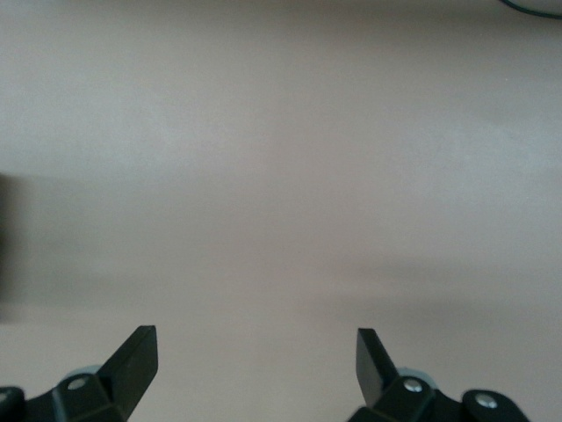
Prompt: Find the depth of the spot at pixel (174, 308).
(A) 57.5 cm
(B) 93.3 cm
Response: A

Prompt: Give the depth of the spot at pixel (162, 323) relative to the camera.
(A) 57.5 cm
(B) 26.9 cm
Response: A

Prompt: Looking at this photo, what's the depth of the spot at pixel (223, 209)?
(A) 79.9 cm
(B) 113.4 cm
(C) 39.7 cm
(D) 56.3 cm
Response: D

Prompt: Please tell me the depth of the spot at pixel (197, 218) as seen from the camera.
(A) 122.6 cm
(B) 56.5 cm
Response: B

